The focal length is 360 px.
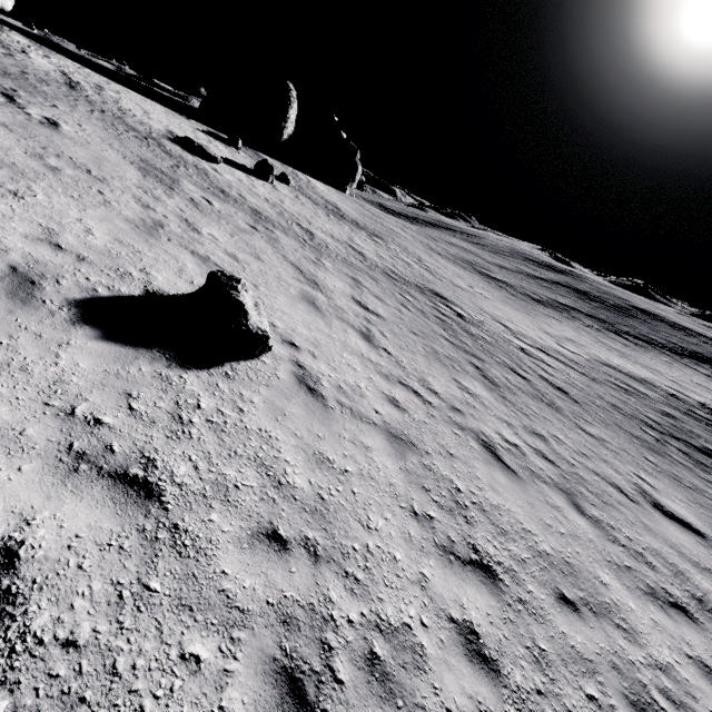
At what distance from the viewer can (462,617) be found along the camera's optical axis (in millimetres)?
3848

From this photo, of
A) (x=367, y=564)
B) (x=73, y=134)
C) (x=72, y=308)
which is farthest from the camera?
(x=73, y=134)

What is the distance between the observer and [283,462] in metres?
4.40

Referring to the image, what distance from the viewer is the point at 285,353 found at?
6.65m

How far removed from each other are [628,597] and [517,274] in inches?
1888

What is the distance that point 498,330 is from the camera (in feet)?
62.5

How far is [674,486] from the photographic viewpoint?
34.5ft

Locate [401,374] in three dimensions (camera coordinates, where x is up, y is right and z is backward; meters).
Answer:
(-0.44, 1.08, -8.54)

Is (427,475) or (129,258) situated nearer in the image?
(427,475)

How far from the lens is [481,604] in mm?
4105

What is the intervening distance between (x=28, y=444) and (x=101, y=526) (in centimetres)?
104

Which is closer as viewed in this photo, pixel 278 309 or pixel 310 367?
pixel 310 367

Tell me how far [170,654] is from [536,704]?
3444 millimetres

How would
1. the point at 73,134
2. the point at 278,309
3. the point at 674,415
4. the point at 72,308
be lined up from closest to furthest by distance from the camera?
1. the point at 72,308
2. the point at 278,309
3. the point at 73,134
4. the point at 674,415

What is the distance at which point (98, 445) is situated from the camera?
11.2ft

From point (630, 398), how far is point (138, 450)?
69.3 feet

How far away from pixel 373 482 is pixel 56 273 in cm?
551

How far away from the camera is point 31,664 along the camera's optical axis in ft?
6.94

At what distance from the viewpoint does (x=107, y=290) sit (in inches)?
216

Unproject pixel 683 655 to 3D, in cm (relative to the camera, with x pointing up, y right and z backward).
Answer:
(-420, 459, -499)

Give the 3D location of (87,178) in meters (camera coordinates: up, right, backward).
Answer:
(4.34, -6.57, -8.70)

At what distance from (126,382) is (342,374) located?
3.78 meters

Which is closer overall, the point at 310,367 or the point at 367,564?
the point at 367,564
